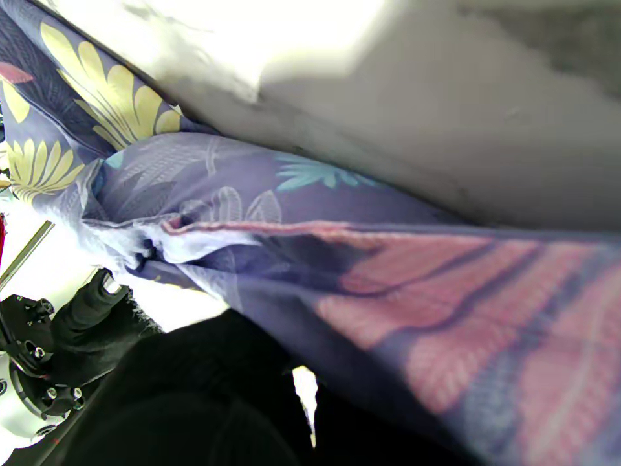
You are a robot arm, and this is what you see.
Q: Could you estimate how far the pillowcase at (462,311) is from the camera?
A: 6.0 cm
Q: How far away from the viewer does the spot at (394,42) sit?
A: 6.4 cm
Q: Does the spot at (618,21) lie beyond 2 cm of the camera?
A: yes
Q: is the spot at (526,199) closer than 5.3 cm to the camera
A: no
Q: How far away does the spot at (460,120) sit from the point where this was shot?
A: 6.9 cm
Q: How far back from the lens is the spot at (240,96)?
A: 11.9 cm
